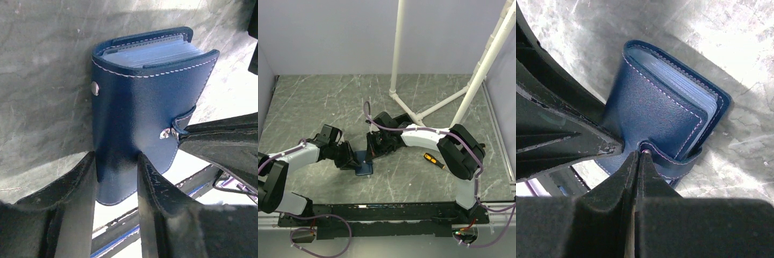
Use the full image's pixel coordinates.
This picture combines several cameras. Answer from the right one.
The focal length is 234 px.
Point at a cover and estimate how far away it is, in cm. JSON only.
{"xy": [658, 112], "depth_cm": 13.7}
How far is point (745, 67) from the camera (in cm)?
12.4
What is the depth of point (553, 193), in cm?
38.6
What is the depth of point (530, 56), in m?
0.142
